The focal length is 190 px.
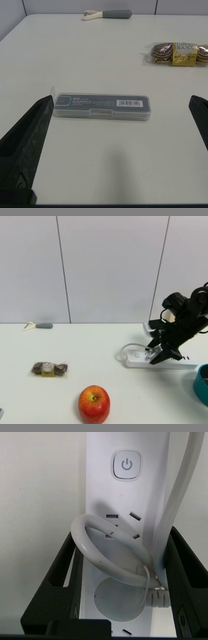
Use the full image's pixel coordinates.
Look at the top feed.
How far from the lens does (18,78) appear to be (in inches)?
14.82

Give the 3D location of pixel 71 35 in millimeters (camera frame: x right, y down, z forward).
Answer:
(-89, -187, 510)

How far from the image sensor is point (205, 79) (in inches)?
14.14

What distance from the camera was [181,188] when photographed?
8.43 inches

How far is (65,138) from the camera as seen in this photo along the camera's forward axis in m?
0.270

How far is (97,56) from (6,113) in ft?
0.743

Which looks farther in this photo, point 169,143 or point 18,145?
point 169,143

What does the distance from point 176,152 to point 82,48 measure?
1.069 feet

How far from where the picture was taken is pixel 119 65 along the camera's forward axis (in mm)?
398

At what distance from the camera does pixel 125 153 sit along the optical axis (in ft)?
0.820

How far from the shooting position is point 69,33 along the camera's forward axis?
51.9cm

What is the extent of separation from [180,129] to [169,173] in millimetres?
75

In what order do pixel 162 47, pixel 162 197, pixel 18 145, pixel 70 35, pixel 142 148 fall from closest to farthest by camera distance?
pixel 18 145 < pixel 162 197 < pixel 142 148 < pixel 162 47 < pixel 70 35

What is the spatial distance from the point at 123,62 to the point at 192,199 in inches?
11.39

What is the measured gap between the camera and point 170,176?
0.225 metres

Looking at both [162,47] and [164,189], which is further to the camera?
[162,47]

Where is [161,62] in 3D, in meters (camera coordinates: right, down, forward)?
(0.125, -0.090, 0.403)
